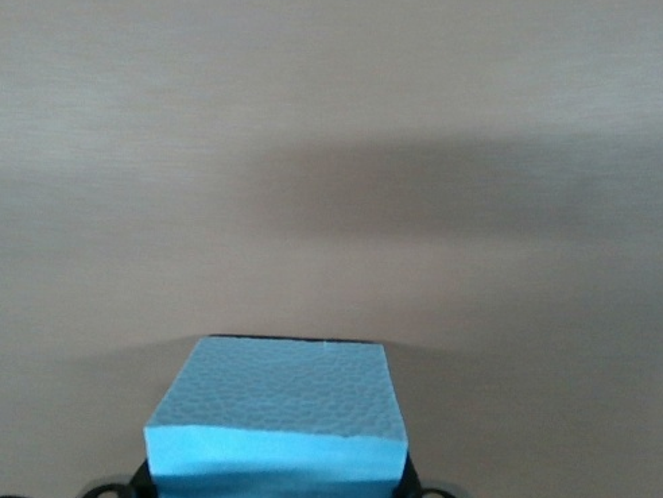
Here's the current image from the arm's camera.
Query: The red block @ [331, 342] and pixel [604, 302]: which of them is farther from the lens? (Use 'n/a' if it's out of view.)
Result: n/a
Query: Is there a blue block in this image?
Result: yes
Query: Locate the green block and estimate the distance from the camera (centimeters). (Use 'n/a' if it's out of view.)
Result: n/a
